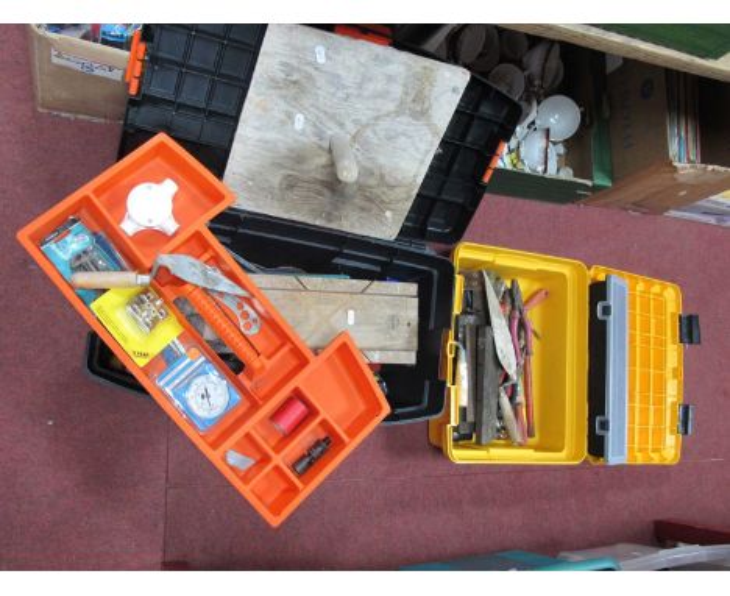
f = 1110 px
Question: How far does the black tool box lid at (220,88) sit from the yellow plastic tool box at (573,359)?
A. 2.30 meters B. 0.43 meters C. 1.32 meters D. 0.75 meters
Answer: D

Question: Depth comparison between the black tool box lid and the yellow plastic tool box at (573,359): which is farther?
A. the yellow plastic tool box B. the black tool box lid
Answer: A

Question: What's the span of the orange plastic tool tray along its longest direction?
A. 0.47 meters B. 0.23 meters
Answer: A

